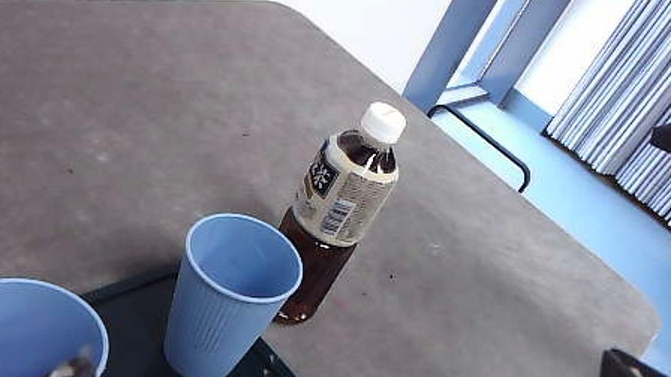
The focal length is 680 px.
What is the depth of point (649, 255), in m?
3.14
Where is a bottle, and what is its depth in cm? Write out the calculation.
Pixel: (346, 186)
Edge pixels: (298, 191), (365, 231)
Apparent size = sqrt((365 - 298)^2 + (231 - 191)^2) = 78 px
Real size: about 6.3 cm
Depth = focal length * real size / apparent size = 680 * 6.3 / 78 = 54.9 cm
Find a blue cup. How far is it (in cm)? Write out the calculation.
Pixel: (240, 270)
Edge pixels: (175, 288), (277, 310)
Apparent size = sqrt((277 - 175)^2 + (310 - 288)^2) = 104 px
Real size: about 7.2 cm
Depth = focal length * real size / apparent size = 680 * 7.2 / 104 = 47.1 cm
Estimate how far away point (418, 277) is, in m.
0.75
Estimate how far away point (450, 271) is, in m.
0.78
